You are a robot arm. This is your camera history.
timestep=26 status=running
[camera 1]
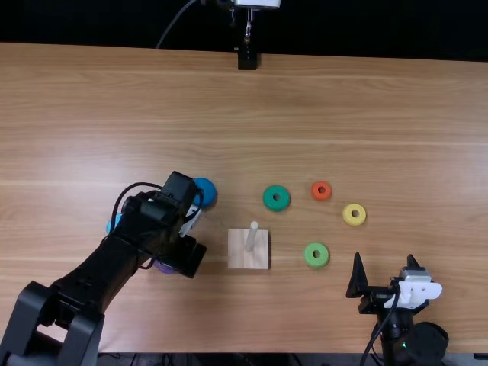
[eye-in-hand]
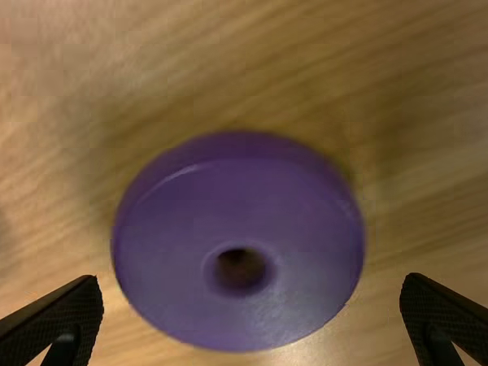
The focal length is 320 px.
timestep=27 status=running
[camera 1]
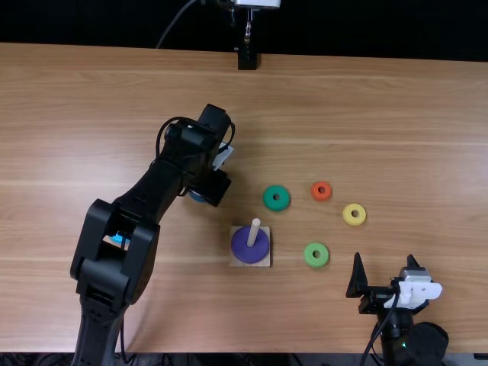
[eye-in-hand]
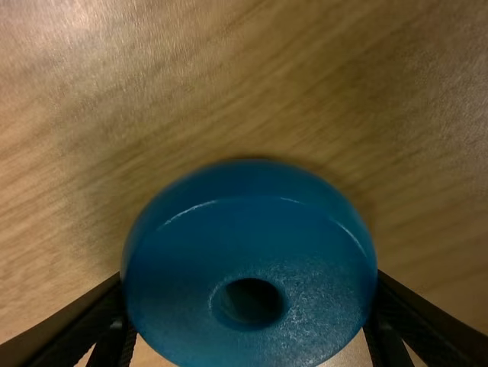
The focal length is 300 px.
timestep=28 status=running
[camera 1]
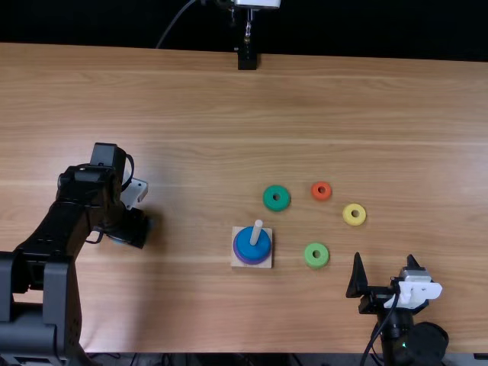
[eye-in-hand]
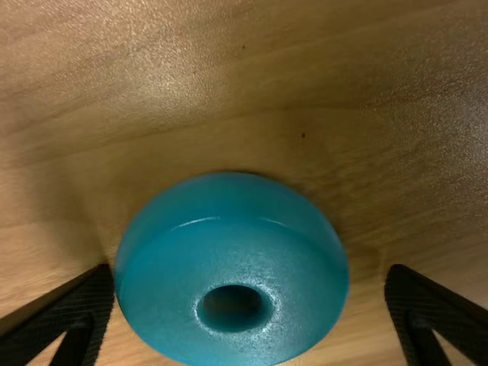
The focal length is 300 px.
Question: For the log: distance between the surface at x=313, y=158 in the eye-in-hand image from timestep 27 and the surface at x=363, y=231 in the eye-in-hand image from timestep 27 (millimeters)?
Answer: 22

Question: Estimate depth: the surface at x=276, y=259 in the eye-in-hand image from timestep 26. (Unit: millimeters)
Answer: 90

